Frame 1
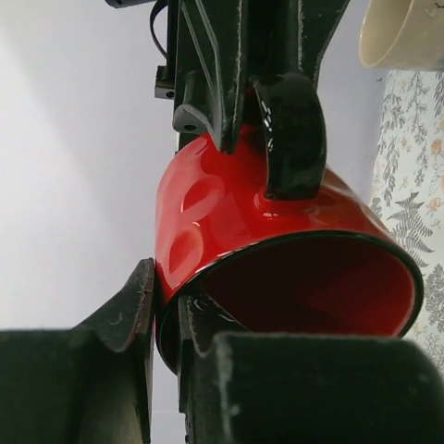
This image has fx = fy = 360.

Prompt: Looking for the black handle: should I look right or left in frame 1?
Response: right

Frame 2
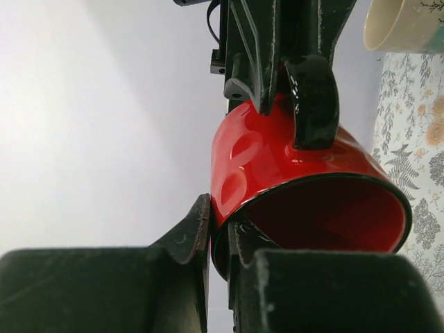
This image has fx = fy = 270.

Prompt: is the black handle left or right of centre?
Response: right

